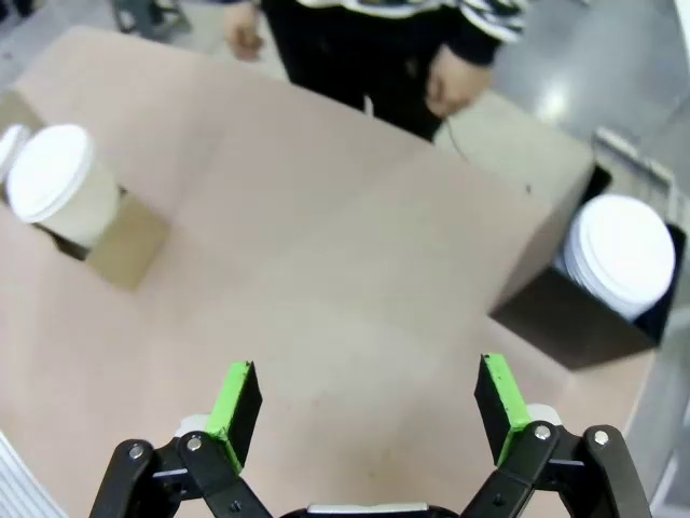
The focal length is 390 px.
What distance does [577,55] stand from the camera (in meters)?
1.709

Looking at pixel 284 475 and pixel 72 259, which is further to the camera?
pixel 72 259

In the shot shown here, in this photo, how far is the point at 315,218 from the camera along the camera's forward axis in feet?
1.339

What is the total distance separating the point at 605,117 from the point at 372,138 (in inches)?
70.16

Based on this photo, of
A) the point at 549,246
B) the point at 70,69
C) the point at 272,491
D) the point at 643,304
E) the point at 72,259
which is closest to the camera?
the point at 643,304

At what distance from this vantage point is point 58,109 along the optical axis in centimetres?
51.0

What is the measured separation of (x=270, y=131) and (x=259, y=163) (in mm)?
49

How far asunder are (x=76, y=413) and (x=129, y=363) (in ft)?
0.326

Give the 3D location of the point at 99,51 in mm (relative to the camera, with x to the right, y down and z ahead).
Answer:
(-467, -411, 559)

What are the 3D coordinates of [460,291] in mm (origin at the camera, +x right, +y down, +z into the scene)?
(113, 24, 374)

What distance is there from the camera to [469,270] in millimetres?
382

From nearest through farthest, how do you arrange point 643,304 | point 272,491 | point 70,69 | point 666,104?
point 643,304, point 272,491, point 70,69, point 666,104

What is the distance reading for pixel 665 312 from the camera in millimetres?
219

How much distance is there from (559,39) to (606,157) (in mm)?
864

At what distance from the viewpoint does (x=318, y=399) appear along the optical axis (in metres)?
0.345

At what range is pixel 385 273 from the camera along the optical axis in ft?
1.260

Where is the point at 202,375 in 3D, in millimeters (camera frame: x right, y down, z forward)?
(-140, 105, 356)

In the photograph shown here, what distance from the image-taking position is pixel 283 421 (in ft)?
1.113

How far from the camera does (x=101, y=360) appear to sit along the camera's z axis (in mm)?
363

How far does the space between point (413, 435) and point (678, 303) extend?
1572 mm

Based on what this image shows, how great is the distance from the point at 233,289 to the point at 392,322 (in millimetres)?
161

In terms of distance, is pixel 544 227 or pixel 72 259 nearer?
pixel 544 227
